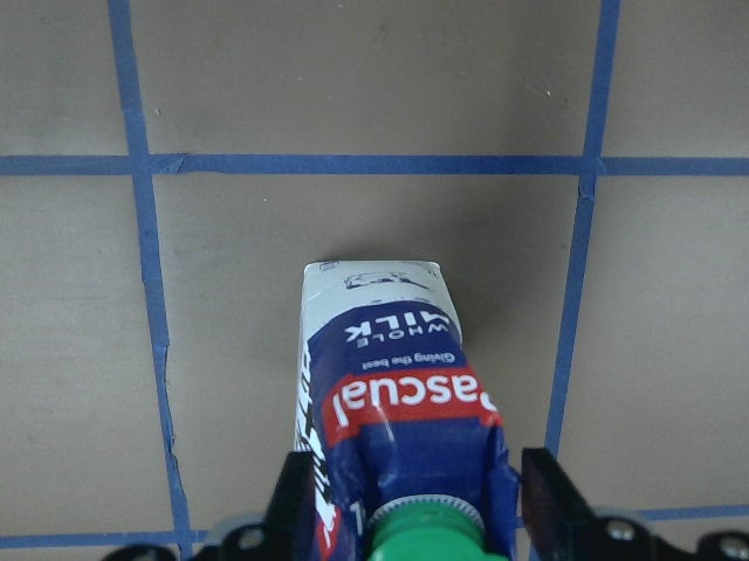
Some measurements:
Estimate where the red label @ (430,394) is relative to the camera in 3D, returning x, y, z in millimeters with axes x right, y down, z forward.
(13, 32, 149)
